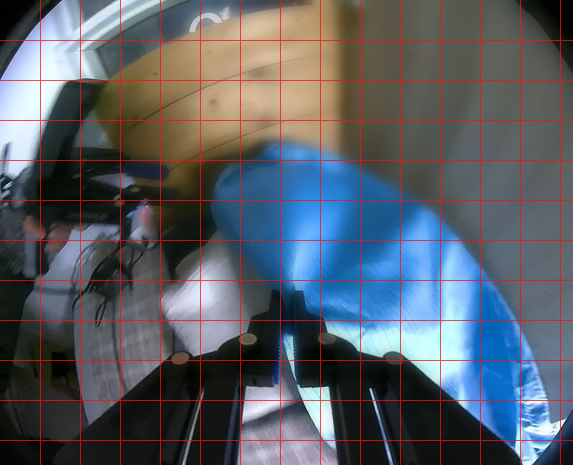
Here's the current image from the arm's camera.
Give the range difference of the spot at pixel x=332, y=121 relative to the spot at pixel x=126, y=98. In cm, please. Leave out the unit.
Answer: 13.4
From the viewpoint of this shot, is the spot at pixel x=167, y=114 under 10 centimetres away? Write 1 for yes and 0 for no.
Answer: 0
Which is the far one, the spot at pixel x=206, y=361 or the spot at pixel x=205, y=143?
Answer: spot at pixel x=205, y=143
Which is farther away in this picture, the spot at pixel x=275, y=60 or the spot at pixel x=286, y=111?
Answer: spot at pixel x=286, y=111
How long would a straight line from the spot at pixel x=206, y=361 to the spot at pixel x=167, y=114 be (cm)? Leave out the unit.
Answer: 30.5
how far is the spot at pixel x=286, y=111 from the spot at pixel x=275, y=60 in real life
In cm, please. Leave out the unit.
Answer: 8.4
